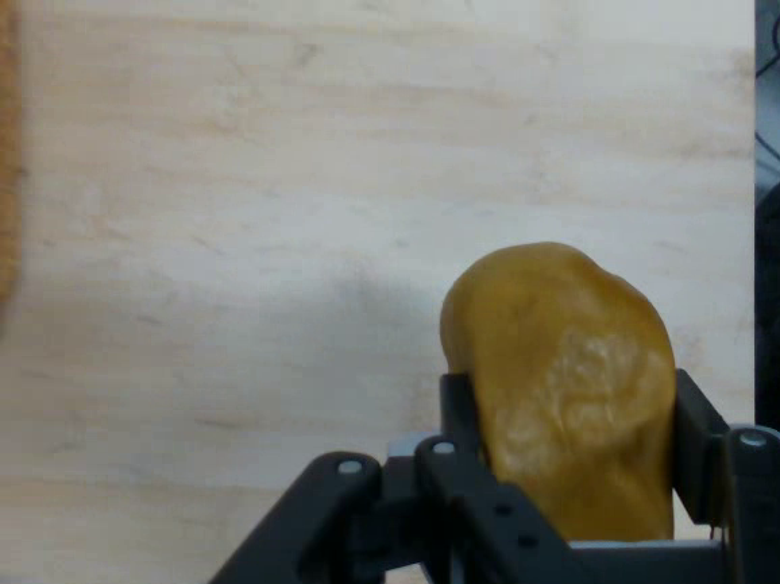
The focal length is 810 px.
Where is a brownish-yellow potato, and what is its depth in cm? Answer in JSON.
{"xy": [562, 347], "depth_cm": 17.6}
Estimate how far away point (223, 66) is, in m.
0.345
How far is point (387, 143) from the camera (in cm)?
34.3
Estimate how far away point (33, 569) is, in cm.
32.0
